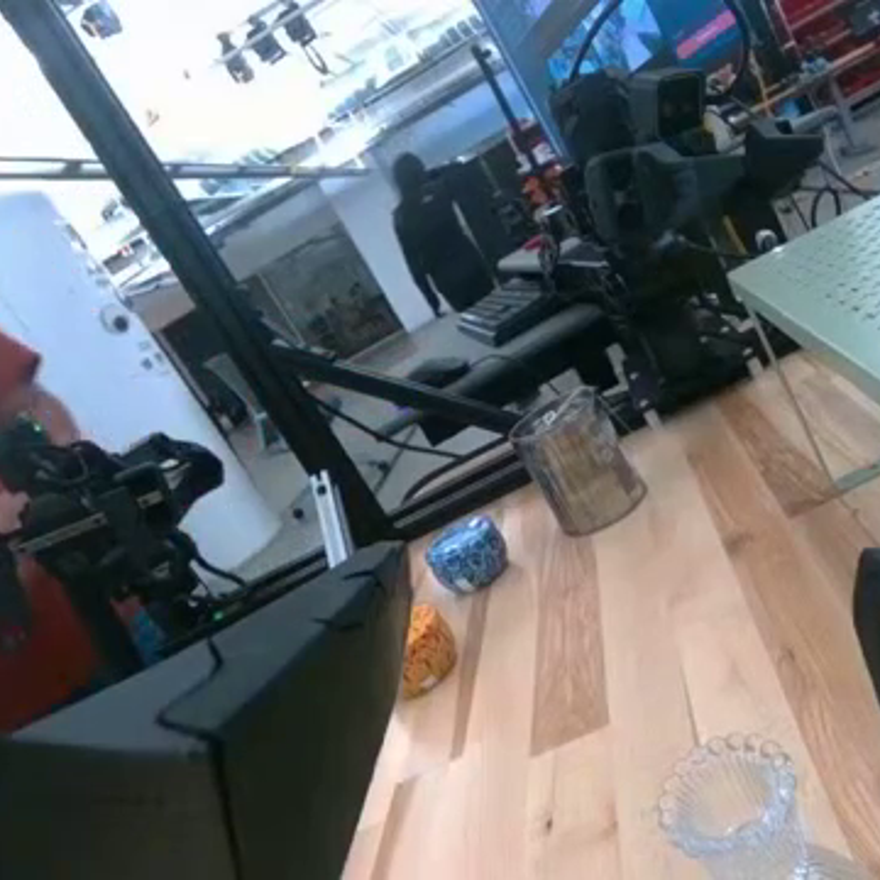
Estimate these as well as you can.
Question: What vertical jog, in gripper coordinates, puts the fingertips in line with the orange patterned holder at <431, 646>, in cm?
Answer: Down by 26 centimeters.

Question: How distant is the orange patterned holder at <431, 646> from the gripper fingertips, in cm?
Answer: 45 centimeters.

